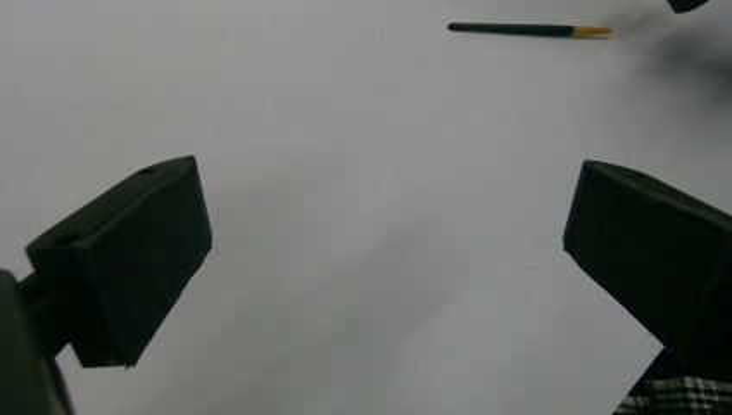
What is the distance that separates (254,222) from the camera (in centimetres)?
18.3

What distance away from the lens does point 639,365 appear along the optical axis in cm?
16.8

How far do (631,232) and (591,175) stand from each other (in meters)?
0.015

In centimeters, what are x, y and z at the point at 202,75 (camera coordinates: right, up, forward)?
(-10.4, 8.4, 23.7)

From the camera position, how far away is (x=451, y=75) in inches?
10.58

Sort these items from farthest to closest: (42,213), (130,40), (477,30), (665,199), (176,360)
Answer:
(477,30) > (130,40) > (42,213) > (176,360) > (665,199)

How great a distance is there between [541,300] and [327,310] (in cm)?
10.3

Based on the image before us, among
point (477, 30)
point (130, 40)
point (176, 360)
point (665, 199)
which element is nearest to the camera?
point (665, 199)

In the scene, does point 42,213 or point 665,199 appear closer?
point 665,199

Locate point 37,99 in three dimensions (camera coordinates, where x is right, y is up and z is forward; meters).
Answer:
(-0.185, 0.061, 0.209)

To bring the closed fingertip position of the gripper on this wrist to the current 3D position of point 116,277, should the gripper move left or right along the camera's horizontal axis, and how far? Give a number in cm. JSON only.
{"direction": "left", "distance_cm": 4.6}

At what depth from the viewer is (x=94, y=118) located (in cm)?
20.6

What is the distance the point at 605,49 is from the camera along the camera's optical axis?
0.314 meters

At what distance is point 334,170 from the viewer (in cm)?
20.8

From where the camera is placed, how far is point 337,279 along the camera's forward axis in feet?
0.566

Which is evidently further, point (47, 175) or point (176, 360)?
point (47, 175)

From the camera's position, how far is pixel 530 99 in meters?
0.264

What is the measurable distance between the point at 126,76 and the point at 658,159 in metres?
0.344

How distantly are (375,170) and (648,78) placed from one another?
0.825 feet

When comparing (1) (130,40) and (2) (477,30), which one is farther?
(2) (477,30)

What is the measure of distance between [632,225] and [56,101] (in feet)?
0.894

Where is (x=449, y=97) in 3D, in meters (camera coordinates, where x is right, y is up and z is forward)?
(0.057, 0.075, 0.254)

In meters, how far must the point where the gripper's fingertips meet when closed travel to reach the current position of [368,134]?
0.125

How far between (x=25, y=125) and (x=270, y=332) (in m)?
0.176

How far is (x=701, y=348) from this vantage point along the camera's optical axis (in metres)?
0.063

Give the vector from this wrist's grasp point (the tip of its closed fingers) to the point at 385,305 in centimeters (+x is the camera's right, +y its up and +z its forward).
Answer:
(0.4, -4.8, 6.1)

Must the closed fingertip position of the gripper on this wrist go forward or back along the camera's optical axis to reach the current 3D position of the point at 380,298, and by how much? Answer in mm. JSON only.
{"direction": "forward", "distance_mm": 62}
